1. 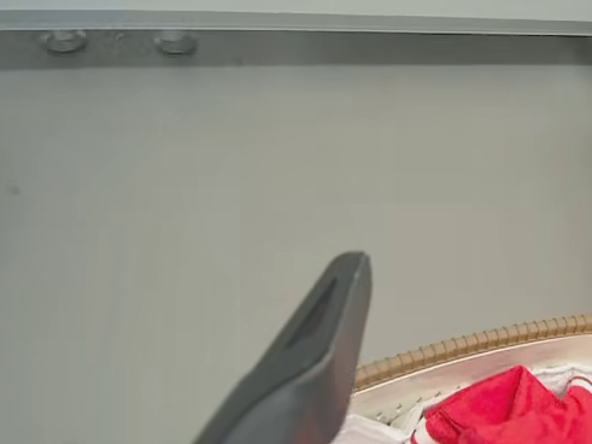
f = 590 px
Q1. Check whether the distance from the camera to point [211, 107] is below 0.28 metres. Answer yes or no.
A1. no

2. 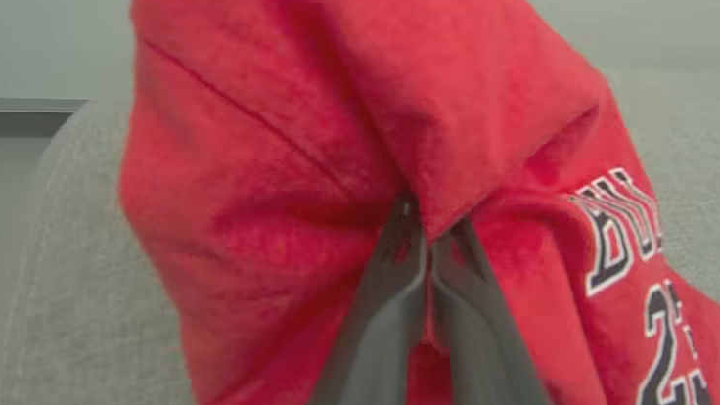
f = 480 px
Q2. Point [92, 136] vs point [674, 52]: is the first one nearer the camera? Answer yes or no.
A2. yes

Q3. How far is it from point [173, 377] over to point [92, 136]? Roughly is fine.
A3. 0.12 metres

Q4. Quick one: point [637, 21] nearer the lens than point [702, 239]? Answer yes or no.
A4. no

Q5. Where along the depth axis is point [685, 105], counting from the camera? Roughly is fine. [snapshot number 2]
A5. 0.26 metres

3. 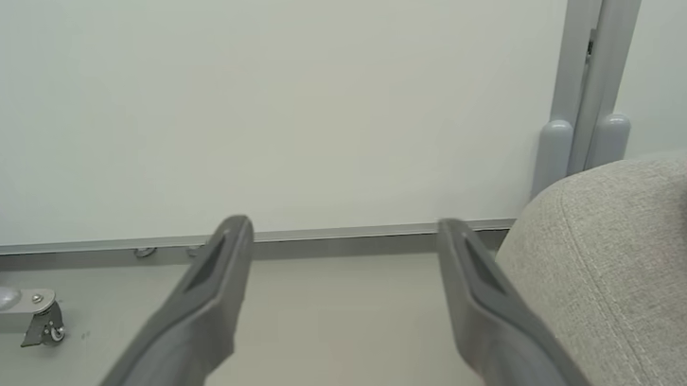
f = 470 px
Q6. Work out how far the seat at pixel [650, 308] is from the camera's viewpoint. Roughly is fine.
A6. 0.24 metres

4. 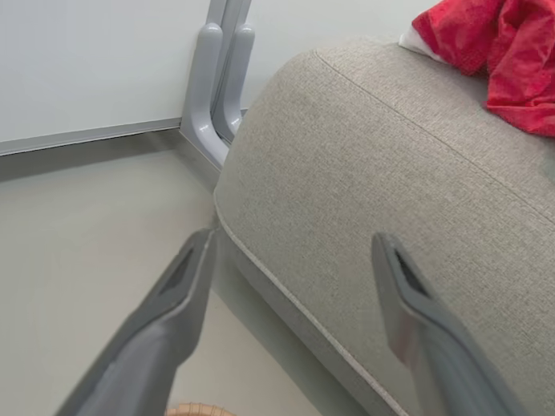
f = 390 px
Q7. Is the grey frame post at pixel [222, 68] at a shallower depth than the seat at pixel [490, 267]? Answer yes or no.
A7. no

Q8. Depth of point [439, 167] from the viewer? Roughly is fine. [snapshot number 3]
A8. 0.64 metres

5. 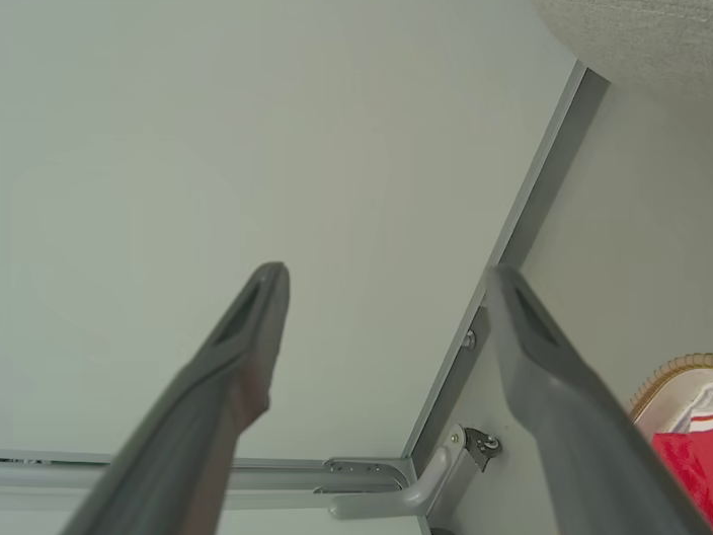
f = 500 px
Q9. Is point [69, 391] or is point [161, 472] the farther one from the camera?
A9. point [69, 391]

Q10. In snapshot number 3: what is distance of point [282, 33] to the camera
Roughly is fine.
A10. 0.54 metres

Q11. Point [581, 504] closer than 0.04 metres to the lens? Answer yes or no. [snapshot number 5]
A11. no

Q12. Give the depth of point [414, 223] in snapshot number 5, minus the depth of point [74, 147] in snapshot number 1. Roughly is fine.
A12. 0.14 metres

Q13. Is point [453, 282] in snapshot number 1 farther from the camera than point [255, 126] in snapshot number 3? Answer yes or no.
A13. no

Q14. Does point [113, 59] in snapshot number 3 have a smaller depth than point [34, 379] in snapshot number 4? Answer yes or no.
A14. no

